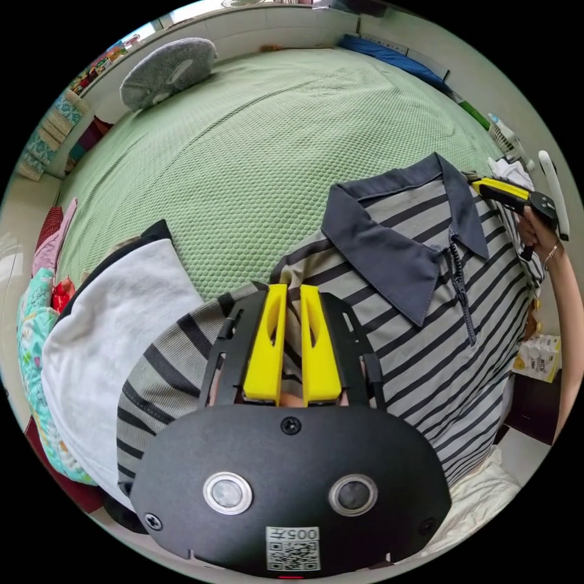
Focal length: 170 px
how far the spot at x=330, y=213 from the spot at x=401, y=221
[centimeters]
10.0 centimeters
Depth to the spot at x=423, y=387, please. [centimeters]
18.2 centimeters
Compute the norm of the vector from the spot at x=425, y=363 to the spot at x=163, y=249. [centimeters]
35.1 centimeters
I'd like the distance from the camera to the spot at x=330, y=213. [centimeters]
18.4 centimeters
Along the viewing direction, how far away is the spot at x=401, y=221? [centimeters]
18.8 centimeters
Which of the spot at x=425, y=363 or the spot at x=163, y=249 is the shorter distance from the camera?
the spot at x=163, y=249
